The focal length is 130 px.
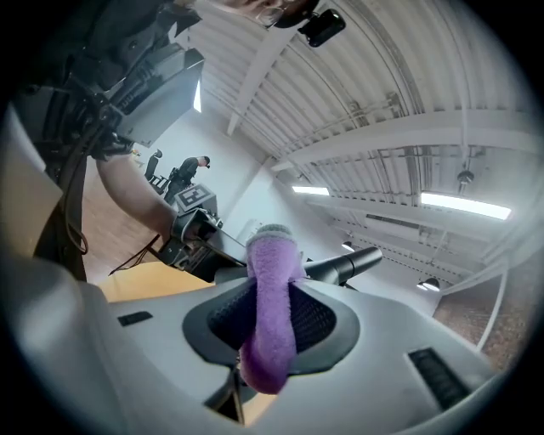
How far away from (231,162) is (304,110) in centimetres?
237.0

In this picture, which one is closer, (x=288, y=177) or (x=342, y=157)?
(x=342, y=157)

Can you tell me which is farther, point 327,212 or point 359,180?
point 327,212

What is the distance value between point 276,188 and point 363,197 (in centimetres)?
249.4

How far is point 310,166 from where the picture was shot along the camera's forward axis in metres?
3.050

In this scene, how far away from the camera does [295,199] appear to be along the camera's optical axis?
14.438 feet

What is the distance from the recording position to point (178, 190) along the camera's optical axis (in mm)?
2229

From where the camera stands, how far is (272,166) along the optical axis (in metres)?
3.700

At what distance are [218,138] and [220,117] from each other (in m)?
0.640

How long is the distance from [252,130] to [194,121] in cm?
164.0

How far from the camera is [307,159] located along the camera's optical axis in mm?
2339

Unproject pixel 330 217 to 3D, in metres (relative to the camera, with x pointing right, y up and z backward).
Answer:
(2.488, -0.139, -5.167)

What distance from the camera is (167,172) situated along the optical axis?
2664 millimetres

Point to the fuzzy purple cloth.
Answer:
[270,296]

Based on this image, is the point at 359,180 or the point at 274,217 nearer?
the point at 359,180

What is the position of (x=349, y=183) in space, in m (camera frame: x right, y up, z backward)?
(1.843, 0.711, -2.708)

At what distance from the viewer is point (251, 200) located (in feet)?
11.942

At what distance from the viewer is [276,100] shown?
1762mm
